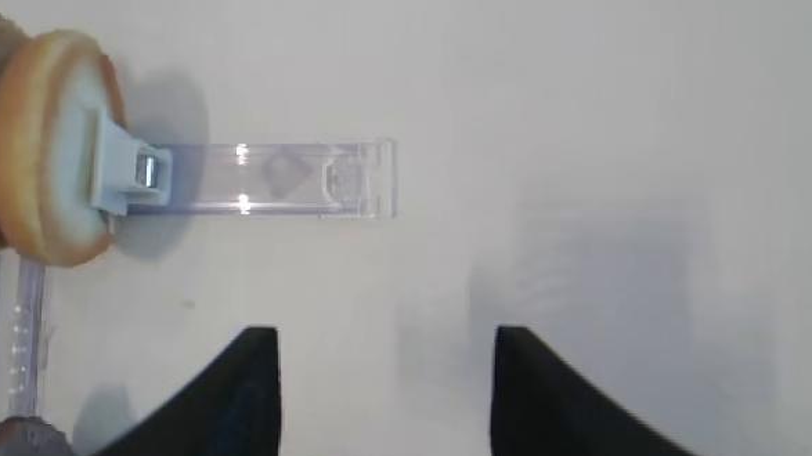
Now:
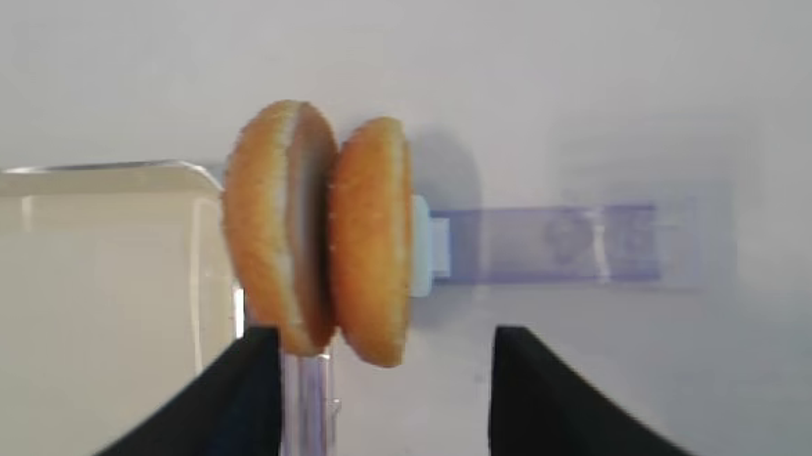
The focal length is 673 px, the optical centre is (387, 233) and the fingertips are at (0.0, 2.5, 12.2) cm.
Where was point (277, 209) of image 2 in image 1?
out of view
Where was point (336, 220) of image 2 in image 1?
out of view
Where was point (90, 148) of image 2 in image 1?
out of view
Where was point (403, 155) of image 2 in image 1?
[62, 54]
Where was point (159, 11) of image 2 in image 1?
out of view
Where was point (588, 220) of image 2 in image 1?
[303, 158]
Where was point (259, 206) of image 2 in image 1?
out of view
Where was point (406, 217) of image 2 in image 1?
[44, 106]
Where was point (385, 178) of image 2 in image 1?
[32, 70]
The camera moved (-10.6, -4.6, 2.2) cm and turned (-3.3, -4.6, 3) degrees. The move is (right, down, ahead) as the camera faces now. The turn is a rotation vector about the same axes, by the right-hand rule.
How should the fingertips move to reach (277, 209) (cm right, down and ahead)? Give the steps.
In image 1: out of view, so can't triangulate
Depth ≈ 20.9 cm
Right of the camera = (x - centre x) × depth / focal length = (277 - 387) × 20.9 / 673 = -3.4 cm
Down from the camera = (y - centre y) × depth / focal length = (209 - 233) × 20.9 / 673 = -0.7 cm
From the fingertips = (right, down, depth) - fingertips = (-3.4, -0.7, 20.9) - (0.0, 2.5, 12.2) = (-3.4, -3.2, 8.7) cm
Between the fingers? no
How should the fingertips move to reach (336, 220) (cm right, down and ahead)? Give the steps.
In image 1: out of view, so can't triangulate
Depth ≈ 22.6 cm
Right of the camera = (x - centre x) × depth / focal length = (336 - 387) × 22.6 / 673 = -1.7 cm
Down from the camera = (y - centre y) × depth / focal length = (220 - 233) × 22.6 / 673 = -0.4 cm
From the fingertips = (right, down, depth) - fingertips = (-1.7, -0.4, 22.6) - (0.0, 2.5, 12.2) = (-1.7, -2.9, 10.4) cm
Between the fingers? no
